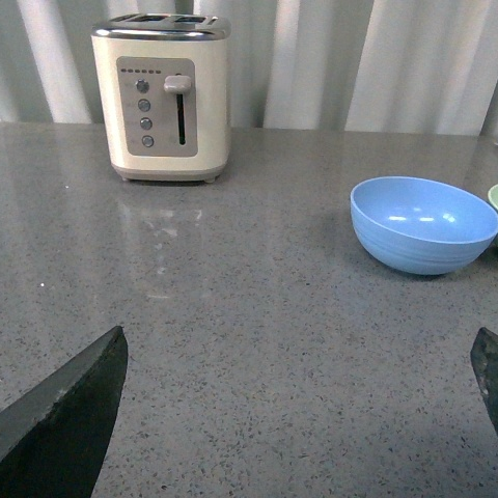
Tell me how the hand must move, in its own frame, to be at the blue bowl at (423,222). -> right 17.0 cm, down 12.1 cm, forward 32.2 cm
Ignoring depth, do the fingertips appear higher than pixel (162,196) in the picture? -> no
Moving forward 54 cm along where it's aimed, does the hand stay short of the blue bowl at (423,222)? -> no
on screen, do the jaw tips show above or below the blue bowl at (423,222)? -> below
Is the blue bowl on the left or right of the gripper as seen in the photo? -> right
